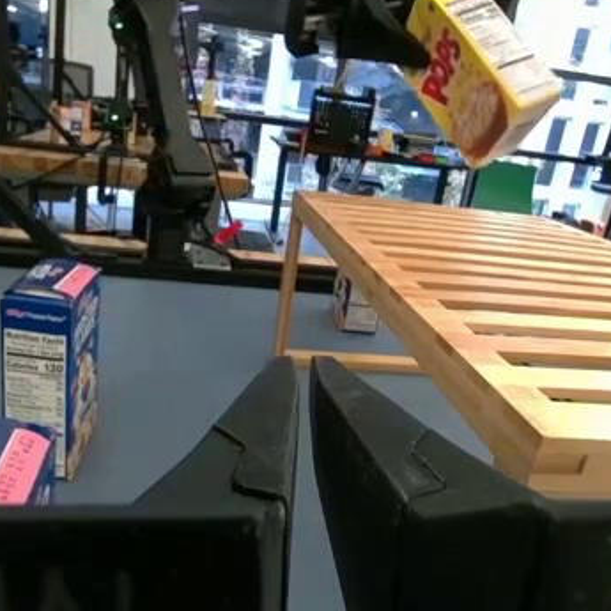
To be in line with the yellow box at 480,66, the fingertips should slide 5.6 in to the right.
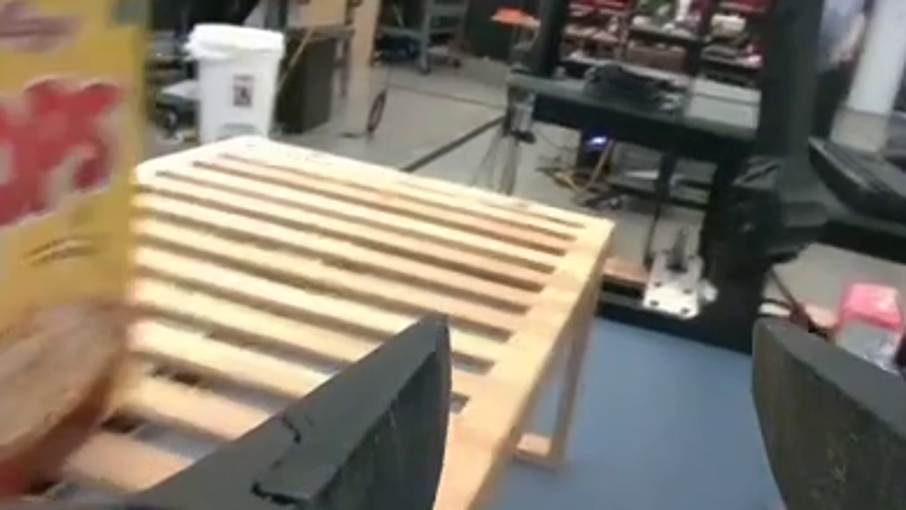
To be in line with the yellow box at 5,261, the fingertips should slide 4.6 in to the left.
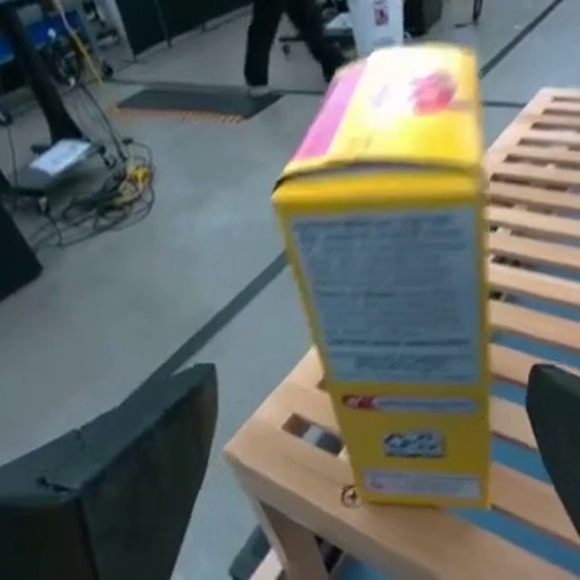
To be in line with the box at 395,274, the fingertips should slide 0.2 in to the right.
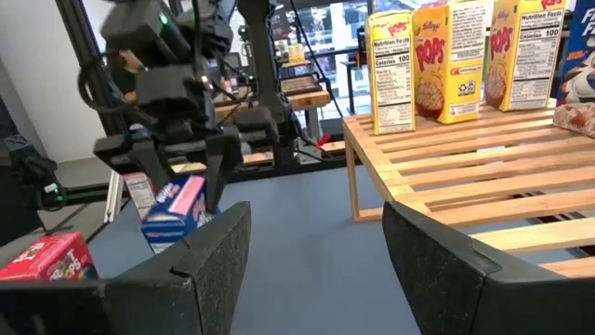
To be in line with the box at 177,212, the fingertips should slide 4.2 in to the left.
